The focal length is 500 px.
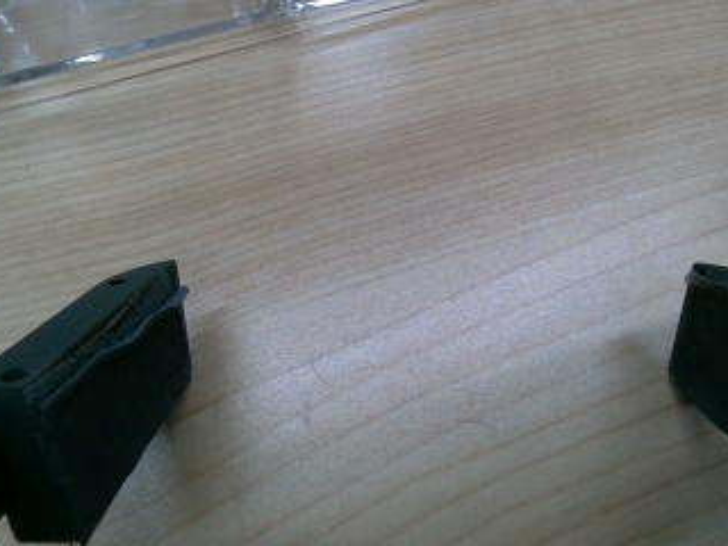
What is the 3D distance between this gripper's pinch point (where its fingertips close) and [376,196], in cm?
2.2

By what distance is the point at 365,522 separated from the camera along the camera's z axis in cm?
8.5

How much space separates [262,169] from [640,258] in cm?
8.6

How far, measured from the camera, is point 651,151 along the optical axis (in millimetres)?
114

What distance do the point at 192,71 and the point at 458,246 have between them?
0.084 m

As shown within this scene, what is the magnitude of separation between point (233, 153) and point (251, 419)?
62 millimetres

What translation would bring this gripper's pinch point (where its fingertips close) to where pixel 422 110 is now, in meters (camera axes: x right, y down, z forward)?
(0.001, -0.042, 0.011)

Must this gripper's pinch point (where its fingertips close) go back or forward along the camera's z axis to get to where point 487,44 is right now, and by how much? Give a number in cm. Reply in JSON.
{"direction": "forward", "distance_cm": 1.9}

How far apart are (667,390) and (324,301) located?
0.068 m

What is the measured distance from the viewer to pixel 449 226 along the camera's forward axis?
0.354ft

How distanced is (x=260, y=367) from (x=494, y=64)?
0.314 feet

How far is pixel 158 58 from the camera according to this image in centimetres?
13.2

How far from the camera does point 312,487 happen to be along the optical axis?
87 millimetres

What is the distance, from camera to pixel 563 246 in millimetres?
105

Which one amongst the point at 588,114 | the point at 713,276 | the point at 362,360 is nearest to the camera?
the point at 713,276

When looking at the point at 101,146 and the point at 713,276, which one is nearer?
the point at 713,276

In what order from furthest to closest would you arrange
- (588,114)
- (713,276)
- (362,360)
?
(588,114) → (362,360) → (713,276)

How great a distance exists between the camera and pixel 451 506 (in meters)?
0.085

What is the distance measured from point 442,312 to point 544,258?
0.026 metres

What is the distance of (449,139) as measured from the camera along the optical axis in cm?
11.8

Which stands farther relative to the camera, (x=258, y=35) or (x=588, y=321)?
(x=258, y=35)

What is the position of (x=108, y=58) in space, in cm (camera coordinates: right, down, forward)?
(-6.8, -5.8, 13.3)

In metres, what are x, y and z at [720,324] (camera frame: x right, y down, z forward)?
(0.054, 0.008, 0.073)

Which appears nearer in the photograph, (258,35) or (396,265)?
(396,265)

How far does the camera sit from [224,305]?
10.2 centimetres

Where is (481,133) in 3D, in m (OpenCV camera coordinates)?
(0.028, -0.034, 0.118)

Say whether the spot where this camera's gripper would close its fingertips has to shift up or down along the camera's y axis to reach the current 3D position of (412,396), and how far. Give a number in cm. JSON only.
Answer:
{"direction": "down", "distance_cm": 2.1}
